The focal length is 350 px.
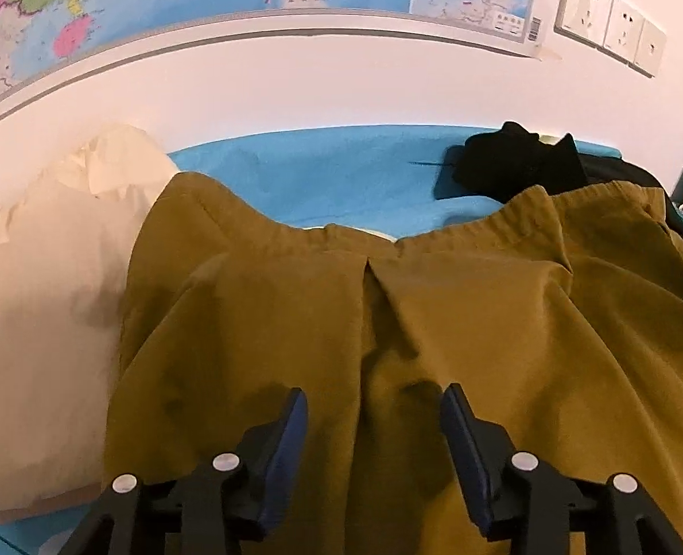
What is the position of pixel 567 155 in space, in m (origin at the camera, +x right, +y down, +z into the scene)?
(0.198, -0.115, 0.256)

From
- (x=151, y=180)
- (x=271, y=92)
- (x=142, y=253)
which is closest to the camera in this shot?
(x=142, y=253)

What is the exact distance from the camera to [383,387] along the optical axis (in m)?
0.12

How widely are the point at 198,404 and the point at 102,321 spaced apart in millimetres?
67

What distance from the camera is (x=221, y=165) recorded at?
28.7cm

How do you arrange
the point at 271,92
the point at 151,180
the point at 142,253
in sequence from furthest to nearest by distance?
the point at 271,92 > the point at 151,180 > the point at 142,253

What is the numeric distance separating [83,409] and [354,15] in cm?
32.6

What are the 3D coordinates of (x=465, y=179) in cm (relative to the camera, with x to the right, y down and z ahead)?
(12.0, -9.9, 32.6)

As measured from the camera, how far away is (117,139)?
219 mm

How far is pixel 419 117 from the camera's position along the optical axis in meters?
0.34

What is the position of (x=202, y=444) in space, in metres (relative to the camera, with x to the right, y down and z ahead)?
(-0.046, 0.052, 0.098)

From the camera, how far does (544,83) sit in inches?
12.97

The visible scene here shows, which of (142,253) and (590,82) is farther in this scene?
(590,82)

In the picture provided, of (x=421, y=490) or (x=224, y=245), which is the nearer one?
(x=421, y=490)

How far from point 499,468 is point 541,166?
29.2 centimetres

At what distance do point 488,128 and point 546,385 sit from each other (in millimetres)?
340

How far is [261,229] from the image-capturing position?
0.17 m

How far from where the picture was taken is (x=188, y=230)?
0.516ft

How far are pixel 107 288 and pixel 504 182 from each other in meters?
0.32

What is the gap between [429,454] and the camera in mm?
102

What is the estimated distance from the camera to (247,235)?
6.63 inches

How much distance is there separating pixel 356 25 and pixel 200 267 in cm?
24.9
